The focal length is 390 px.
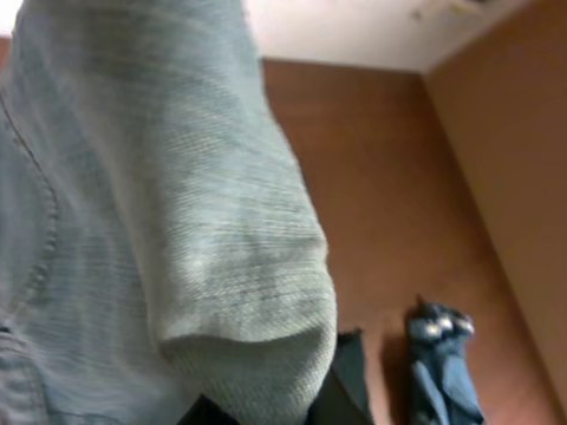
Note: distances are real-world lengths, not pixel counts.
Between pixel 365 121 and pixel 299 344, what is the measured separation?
0.614 m

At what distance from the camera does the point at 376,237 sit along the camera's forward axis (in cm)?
57.3

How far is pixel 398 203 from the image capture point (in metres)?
0.627

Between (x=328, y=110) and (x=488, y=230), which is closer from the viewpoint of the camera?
(x=328, y=110)

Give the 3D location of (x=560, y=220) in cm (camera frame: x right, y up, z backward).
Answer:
(48.8, -1.4, -67.4)

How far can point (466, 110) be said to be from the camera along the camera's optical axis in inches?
30.03

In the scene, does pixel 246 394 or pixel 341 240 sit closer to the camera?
pixel 246 394

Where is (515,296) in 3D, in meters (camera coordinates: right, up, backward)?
(0.449, -0.164, -0.740)

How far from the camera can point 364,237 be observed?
1.832ft

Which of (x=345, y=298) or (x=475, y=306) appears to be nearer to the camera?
(x=345, y=298)

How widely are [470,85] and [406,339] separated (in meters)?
0.513

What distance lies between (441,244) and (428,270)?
0.224 feet

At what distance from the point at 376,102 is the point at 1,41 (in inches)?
21.33

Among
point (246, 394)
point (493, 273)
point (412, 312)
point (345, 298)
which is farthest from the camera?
point (493, 273)

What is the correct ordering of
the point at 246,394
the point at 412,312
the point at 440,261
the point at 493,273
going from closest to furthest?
1. the point at 246,394
2. the point at 412,312
3. the point at 440,261
4. the point at 493,273

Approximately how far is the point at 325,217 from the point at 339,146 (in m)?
0.128

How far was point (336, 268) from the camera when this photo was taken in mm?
509

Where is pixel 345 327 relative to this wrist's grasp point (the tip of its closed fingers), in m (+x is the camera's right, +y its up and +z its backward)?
(0.081, -0.113, -0.393)

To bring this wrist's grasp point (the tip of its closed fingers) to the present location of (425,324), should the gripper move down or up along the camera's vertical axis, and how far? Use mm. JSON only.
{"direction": "down", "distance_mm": 124}

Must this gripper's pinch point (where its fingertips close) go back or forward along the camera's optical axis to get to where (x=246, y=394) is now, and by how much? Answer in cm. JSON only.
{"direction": "back", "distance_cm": 3.3}

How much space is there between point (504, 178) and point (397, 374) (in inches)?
17.49

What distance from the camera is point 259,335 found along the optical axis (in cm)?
7.6

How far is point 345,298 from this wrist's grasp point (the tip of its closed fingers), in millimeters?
424

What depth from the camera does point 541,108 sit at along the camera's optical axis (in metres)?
0.671

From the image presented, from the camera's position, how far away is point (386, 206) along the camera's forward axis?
608 mm

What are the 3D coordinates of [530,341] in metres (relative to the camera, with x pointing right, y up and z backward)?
(0.468, -0.245, -0.723)

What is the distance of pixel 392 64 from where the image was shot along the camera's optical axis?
0.727 m
